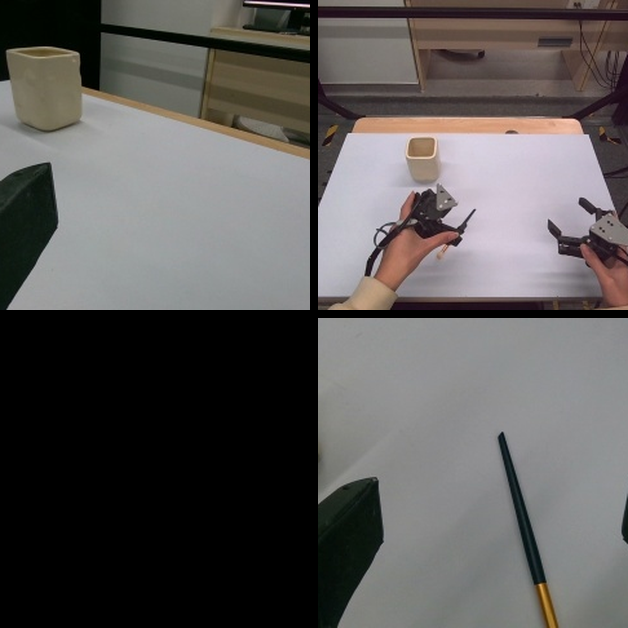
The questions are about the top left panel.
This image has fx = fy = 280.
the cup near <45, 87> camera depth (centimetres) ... 37.9
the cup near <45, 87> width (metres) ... 0.096
